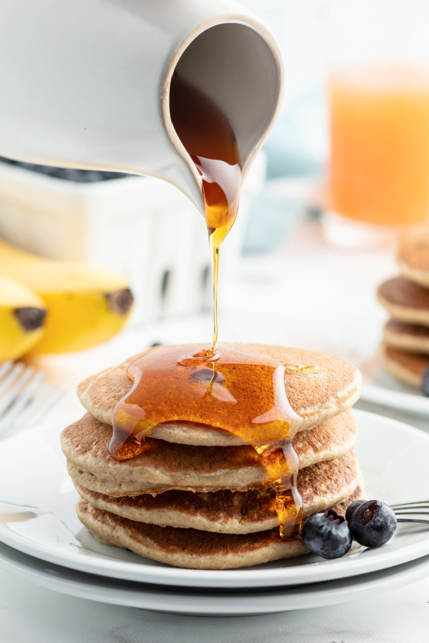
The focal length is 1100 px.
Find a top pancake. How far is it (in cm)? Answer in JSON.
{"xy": [297, 386], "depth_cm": 38.1}
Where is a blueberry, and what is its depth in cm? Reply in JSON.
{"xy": [327, 534], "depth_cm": 35.9}
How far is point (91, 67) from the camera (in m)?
0.343
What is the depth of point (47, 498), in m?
0.405
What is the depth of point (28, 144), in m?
0.372
